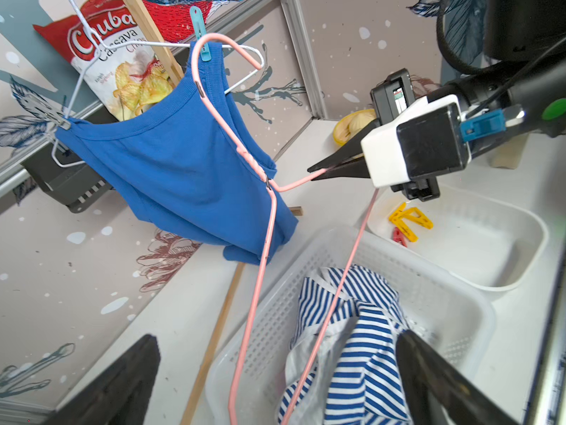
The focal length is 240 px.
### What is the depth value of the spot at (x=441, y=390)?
Maybe 6.9 centimetres.

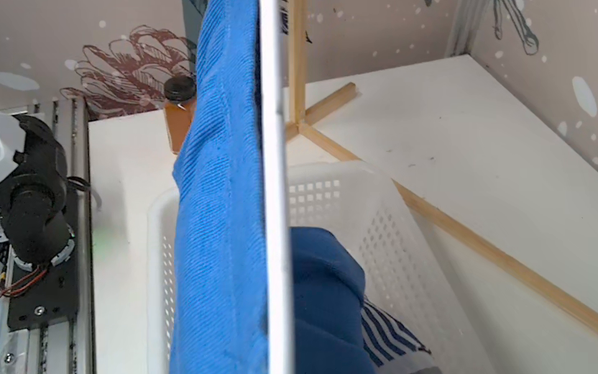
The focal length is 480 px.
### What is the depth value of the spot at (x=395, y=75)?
Maybe 89.0 centimetres.

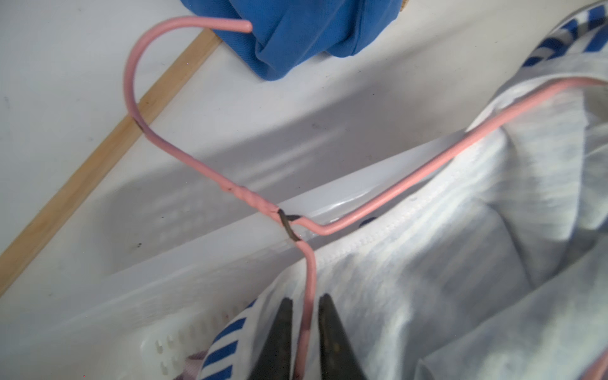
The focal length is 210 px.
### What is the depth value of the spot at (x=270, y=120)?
Maybe 20.7 centimetres.

